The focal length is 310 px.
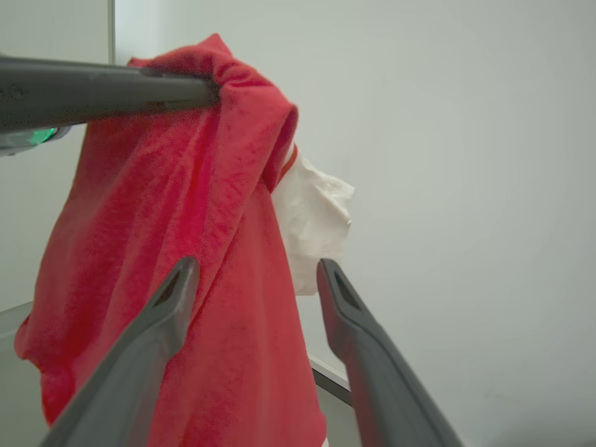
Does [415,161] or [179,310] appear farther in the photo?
[415,161]

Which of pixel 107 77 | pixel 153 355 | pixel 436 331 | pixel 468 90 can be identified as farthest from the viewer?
pixel 436 331

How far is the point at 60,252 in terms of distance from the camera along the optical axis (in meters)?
0.13

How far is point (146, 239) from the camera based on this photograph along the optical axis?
11.2 cm

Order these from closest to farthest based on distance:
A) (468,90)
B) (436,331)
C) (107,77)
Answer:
1. (107,77)
2. (468,90)
3. (436,331)

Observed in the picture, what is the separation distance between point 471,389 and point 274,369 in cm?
58.6

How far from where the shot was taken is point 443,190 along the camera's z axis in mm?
525

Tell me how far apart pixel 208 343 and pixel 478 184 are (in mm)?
509

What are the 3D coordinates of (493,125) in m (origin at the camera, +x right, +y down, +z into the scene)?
(0.280, -0.140, 0.475)

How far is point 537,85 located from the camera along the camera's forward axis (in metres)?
0.44

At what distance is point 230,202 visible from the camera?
0.10 metres

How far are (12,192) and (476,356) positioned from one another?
3.021 feet

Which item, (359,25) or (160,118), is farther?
(359,25)

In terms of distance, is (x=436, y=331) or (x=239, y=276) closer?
(x=239, y=276)

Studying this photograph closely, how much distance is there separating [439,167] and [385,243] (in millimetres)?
156

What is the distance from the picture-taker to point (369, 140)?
57.5 centimetres

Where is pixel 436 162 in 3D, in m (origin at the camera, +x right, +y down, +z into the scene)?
(0.220, -0.098, 0.523)

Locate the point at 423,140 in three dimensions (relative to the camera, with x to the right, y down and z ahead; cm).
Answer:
(20.2, -13.4, 52.8)

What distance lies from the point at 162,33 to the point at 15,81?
78.0 centimetres

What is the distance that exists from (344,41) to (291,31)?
0.396ft

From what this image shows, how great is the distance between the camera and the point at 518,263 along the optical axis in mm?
484

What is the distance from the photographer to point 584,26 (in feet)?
1.33

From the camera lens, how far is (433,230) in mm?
542
